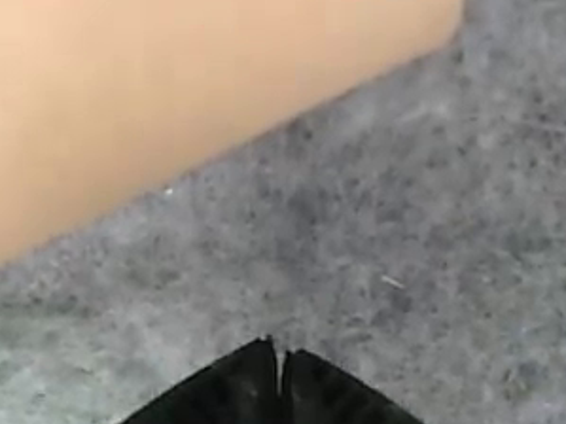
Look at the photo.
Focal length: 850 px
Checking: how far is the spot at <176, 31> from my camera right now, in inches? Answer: about 3.0in
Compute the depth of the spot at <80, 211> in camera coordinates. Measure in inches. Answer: about 3.4in
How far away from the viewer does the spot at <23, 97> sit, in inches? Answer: about 2.9in
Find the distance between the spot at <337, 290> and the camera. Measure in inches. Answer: about 5.3in
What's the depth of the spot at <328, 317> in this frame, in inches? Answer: about 5.3in
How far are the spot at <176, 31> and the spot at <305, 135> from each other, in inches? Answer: about 2.2in
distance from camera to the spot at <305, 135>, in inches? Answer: about 5.1in
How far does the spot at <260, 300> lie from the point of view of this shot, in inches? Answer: about 5.3in
